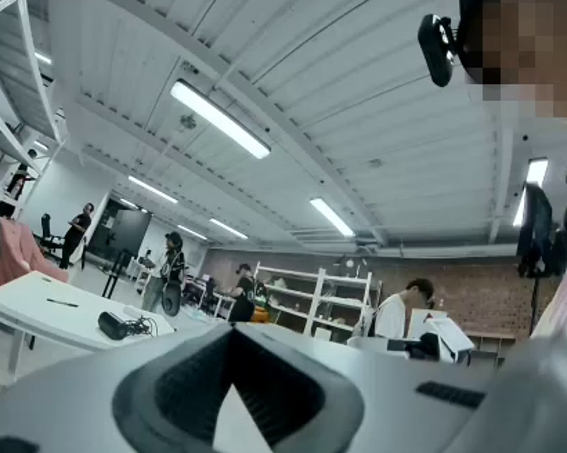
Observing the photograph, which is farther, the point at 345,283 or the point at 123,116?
the point at 345,283

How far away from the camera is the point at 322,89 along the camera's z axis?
1723 millimetres

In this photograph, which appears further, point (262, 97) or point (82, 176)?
point (82, 176)

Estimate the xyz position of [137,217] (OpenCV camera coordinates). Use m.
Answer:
(-2.199, -0.130, 2.624)

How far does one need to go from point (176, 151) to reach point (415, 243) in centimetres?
468.1

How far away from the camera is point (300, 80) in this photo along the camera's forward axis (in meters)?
1.668

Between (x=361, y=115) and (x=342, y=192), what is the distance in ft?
3.657

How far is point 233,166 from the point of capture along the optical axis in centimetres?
316.1

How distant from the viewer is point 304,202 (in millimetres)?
3764

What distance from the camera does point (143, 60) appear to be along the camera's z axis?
145.2 centimetres

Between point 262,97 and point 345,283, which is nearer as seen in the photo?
point 262,97

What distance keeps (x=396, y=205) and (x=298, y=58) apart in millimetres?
2559

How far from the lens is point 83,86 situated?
1.648m

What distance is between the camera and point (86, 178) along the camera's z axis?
3488mm

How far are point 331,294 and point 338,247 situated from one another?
99.7 cm

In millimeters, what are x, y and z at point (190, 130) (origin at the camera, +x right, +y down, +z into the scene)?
(-1244, -1357, 2491)

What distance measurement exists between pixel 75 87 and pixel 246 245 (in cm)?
505.8

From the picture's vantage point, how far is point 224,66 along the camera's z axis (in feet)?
4.922

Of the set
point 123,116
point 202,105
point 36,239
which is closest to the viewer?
point 202,105

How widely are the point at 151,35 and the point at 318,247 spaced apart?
4.605 m

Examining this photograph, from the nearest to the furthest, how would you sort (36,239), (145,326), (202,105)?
1. (145,326)
2. (202,105)
3. (36,239)

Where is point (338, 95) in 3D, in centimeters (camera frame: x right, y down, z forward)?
(55.5, -119.1, 176.1)

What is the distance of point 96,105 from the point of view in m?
1.950
